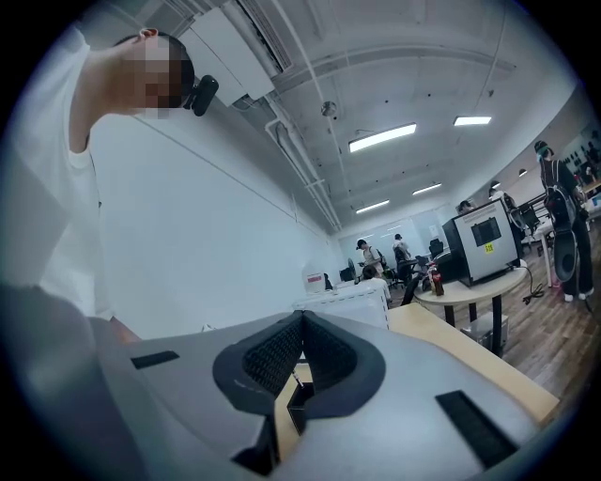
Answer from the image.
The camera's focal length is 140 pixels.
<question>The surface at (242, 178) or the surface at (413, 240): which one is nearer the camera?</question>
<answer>surface at (242, 178)</answer>
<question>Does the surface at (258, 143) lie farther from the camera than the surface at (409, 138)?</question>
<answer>no</answer>
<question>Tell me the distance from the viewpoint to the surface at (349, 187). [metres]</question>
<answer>4.82</answer>
